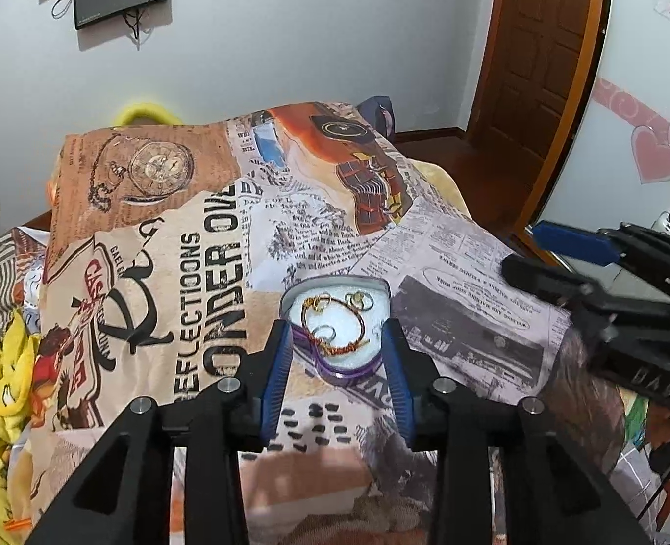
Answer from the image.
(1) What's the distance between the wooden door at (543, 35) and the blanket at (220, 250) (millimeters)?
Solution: My estimate is 2009 mm.
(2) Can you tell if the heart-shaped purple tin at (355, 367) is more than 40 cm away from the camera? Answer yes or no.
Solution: no
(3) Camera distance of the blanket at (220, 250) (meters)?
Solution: Around 0.317 m.
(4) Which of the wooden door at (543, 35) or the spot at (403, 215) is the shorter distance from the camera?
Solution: I'd say the spot at (403, 215).
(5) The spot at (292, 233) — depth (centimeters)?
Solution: Maybe 34.0 cm.
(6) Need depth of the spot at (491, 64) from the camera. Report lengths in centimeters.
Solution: I'd say 144.9 cm.
